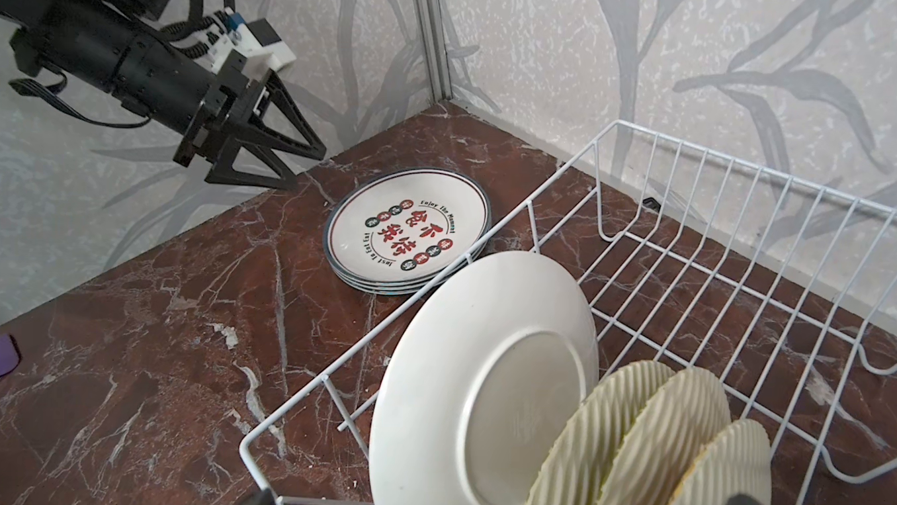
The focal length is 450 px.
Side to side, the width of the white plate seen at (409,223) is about 20.0 cm.
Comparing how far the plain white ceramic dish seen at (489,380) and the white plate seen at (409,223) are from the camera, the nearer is the plain white ceramic dish.
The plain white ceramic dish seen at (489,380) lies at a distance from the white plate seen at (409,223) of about 33.2 cm.
